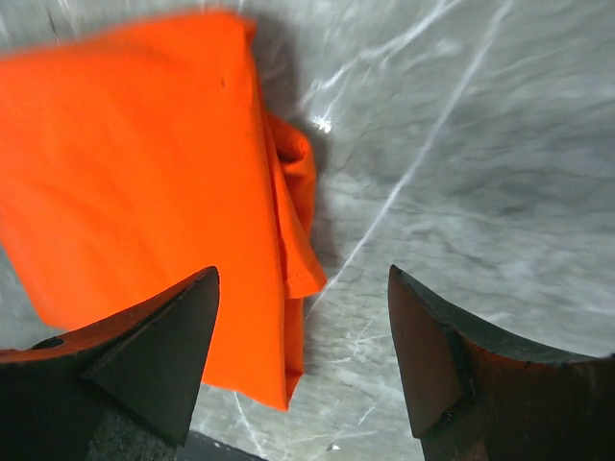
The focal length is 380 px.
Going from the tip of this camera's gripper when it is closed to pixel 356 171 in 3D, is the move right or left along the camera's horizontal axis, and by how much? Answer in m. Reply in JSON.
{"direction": "right", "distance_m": 0.025}

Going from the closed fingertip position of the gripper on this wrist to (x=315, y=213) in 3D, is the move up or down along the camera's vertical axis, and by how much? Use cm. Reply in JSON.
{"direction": "up", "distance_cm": 2.6}

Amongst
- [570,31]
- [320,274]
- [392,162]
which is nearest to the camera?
[570,31]

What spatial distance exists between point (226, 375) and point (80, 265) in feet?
0.393

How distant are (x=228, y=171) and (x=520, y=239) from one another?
0.136 m

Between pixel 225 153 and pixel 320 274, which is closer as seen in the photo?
pixel 225 153

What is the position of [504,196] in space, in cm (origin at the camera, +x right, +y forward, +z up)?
(8.3, 16.4, 1.4)

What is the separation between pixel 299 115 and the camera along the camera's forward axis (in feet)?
0.577

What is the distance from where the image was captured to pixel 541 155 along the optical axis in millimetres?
151

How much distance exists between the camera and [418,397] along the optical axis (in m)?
0.103

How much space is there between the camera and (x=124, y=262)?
227 millimetres

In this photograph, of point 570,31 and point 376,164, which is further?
point 376,164

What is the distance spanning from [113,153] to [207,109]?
59mm

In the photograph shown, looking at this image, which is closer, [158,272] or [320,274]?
[320,274]

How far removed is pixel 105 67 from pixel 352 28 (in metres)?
0.104

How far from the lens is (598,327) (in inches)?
7.17

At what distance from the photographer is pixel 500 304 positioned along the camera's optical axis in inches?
7.63

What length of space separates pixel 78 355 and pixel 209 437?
396mm

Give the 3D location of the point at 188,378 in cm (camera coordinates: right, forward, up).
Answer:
(-3.9, 11.5, -4.6)

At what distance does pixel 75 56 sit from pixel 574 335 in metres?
0.269

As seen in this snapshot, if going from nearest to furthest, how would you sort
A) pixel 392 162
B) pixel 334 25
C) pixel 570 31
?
pixel 570 31 < pixel 334 25 < pixel 392 162

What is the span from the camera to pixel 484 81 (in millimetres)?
144

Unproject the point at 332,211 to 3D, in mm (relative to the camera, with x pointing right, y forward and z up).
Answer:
(9, 198, 9)

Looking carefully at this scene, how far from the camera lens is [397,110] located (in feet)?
0.526

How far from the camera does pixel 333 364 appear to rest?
0.263 metres

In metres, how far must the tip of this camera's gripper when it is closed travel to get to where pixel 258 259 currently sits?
0.046

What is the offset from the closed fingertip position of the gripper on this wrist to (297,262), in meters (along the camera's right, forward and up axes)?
(-0.004, 0.042, 0.001)
